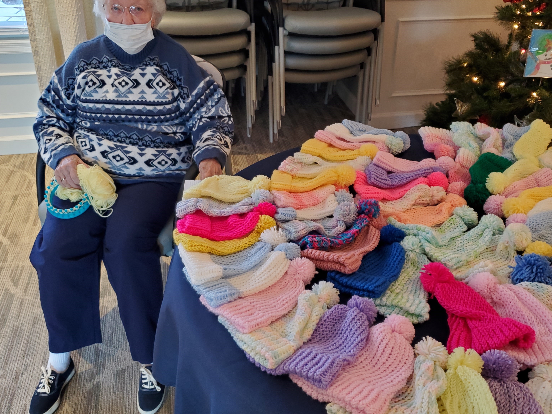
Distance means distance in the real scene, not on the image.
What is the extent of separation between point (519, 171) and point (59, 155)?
1317 mm

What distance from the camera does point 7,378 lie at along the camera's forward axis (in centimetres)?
174

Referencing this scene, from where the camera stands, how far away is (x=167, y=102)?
163 cm

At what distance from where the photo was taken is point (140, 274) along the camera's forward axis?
1.50 meters

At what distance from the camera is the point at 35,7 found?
2596 mm

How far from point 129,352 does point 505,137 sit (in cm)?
146

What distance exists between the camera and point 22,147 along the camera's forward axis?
10.2ft

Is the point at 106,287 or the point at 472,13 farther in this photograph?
the point at 472,13

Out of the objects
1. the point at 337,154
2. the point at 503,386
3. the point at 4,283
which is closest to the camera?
the point at 503,386

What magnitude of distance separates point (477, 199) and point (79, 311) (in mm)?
1193

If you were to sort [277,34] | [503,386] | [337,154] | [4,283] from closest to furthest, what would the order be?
1. [503,386]
2. [337,154]
3. [4,283]
4. [277,34]

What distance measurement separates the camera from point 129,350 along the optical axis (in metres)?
1.85

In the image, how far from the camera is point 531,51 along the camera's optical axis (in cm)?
201

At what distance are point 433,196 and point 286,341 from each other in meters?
0.63

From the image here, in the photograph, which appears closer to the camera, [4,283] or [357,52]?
[4,283]

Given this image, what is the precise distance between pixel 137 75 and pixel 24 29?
1.64 meters

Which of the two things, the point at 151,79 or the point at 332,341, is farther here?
the point at 151,79

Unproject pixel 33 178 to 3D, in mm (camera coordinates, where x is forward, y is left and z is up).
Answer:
(2891, 1350, 162)

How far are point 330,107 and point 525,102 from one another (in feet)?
5.76

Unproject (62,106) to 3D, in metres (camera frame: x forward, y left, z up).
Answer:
(1.66, 0.68, 0.32)

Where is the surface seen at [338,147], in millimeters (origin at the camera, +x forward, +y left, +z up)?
(1544, -189, 181)

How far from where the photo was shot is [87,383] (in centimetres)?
172

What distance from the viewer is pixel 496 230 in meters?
1.18
